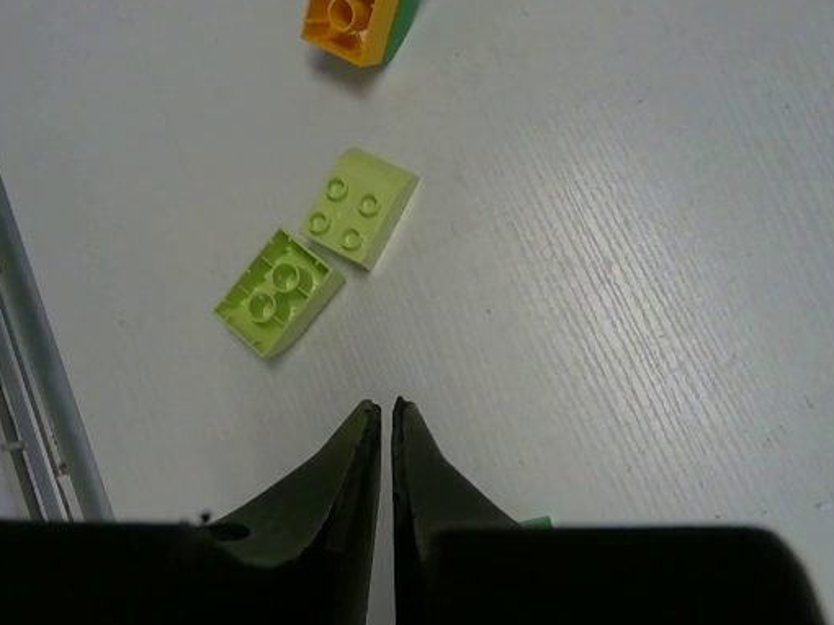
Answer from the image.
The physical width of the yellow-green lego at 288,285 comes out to 4.8 centimeters.
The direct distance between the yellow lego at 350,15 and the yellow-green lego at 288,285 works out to 11.8 centimeters.
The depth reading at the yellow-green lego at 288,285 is 28.3 centimeters.
